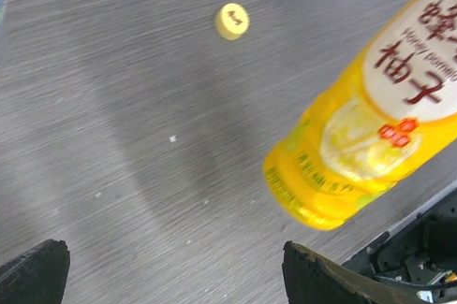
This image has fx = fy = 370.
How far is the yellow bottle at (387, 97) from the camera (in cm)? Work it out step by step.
Physical size ≈ 6.2 cm
Edge pixels: (352, 62), (440, 150)
Size in pixels = √((440 - 352)² + (150 - 62)²) = 124 px
Depth = focal length · physical size / size in pixels = 370 · 6.2 / 124 = 18.5 cm
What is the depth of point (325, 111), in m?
0.20
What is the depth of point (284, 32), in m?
0.38
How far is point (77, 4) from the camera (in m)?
0.29
